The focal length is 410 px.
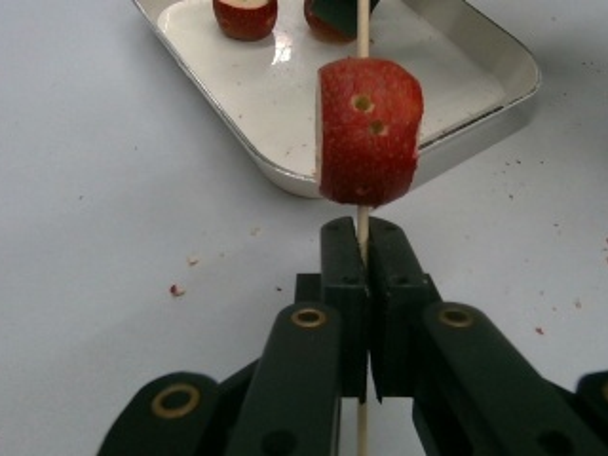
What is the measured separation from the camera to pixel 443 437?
0.06 m

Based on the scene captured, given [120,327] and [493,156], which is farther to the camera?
[493,156]

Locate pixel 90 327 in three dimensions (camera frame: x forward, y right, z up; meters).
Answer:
(0.116, -0.060, -0.028)

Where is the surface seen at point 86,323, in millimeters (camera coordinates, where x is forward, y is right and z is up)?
(117, -61, -27)

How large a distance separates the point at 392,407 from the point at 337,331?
0.05 metres

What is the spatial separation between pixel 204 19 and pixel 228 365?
0.16 meters

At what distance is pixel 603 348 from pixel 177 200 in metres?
0.15

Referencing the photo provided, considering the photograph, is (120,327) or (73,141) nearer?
(120,327)

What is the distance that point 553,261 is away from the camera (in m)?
0.15

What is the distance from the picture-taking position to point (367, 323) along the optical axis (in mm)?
76

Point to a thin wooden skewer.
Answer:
[363, 23]

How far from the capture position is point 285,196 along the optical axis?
150mm

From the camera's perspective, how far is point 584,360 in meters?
0.13

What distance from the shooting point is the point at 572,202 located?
168mm

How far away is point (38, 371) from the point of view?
0.356 ft

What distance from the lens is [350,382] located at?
75 millimetres

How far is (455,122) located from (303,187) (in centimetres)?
8.6
